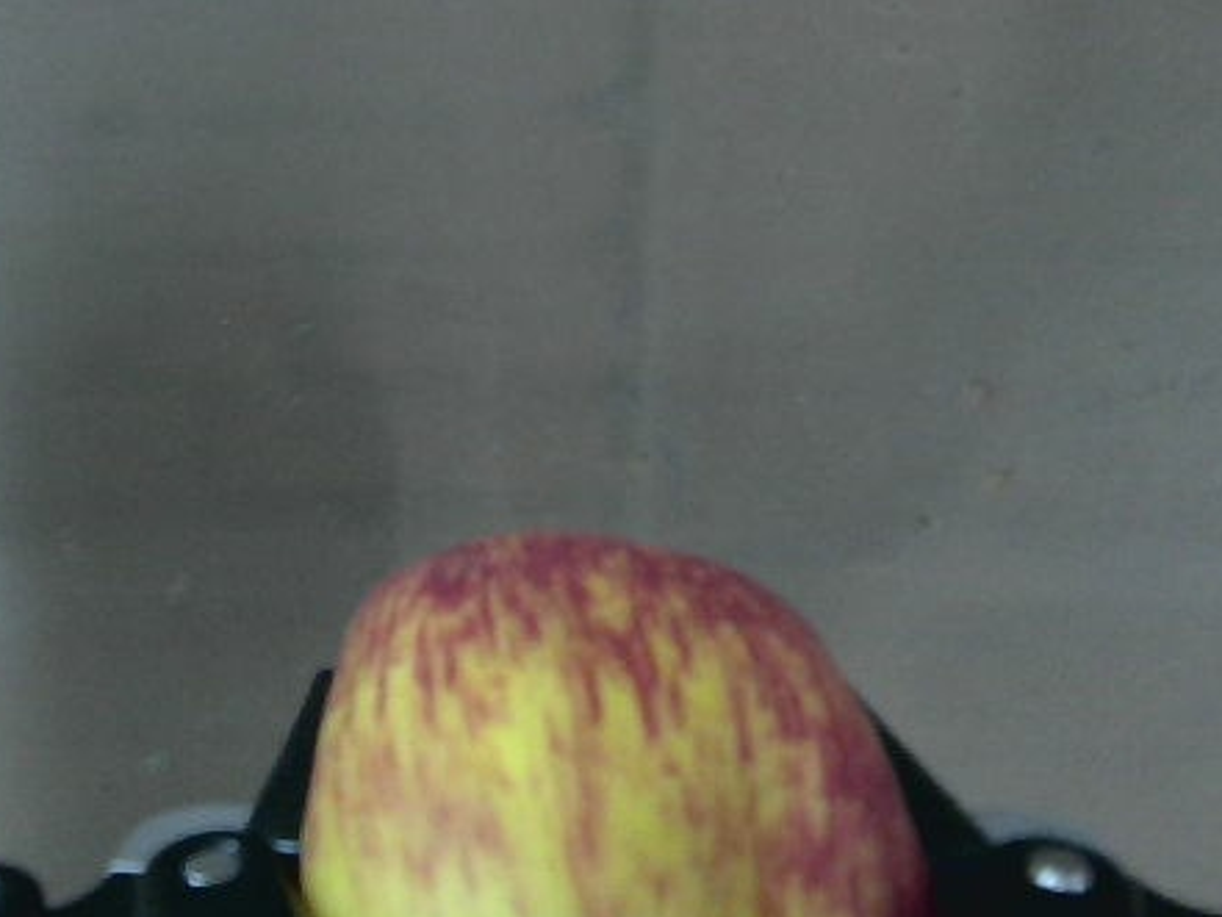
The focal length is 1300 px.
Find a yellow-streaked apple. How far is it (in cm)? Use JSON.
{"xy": [605, 774], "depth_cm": 10.2}
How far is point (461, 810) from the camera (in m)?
0.102
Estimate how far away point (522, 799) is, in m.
0.102
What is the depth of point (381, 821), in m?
0.105
